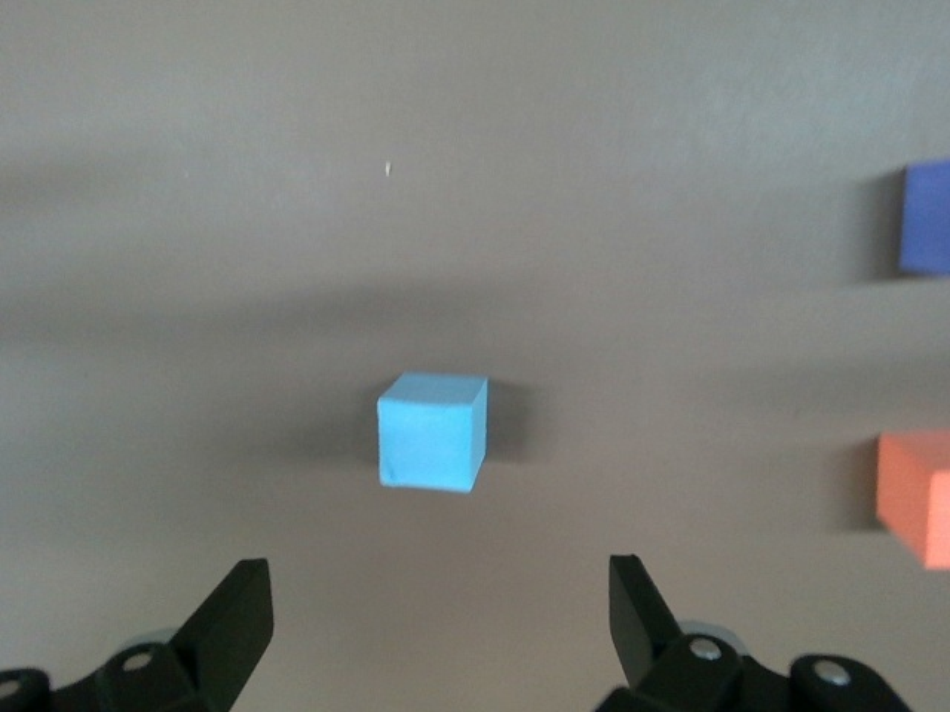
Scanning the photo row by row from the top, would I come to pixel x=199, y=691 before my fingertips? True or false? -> False.
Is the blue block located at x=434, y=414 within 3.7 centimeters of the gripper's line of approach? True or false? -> true
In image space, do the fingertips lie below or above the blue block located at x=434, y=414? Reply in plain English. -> The fingertips appear below the blue block located at x=434, y=414 in the picture.
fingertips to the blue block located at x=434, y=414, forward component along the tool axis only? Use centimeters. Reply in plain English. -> The fingertips would come level with the blue block located at x=434, y=414 after a forward move of 19.1 centimeters.
